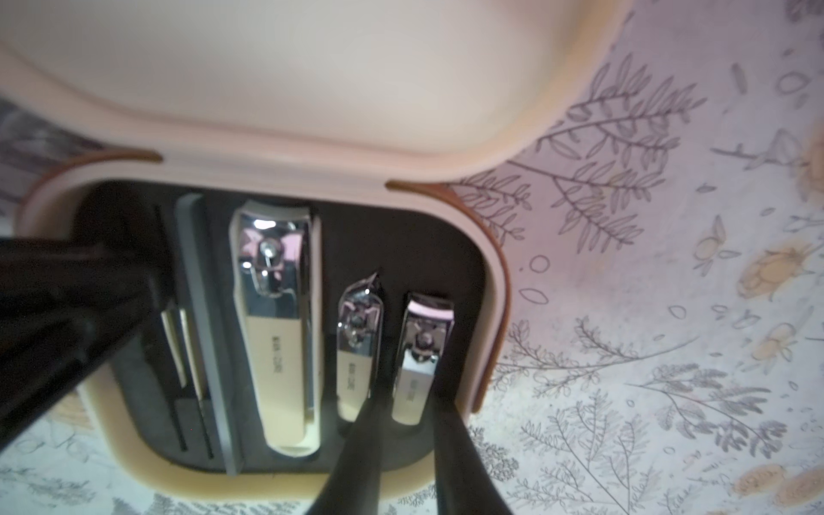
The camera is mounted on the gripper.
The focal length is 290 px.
Relative to the small clipper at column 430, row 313, tell me if the nail clipper set case at column 267, row 238 is right or left in the image.

left

Moving the cream case at column 327, row 102 toward the small clipper: up or down, as seen in the picture?

down

On screen, must the cream case at column 327, row 102 move down or up to reach the nail clipper set case at column 267, row 238?

down

in the photo, which way should the gripper shift sideways to get in line with the cream case at column 327, row 102?

left

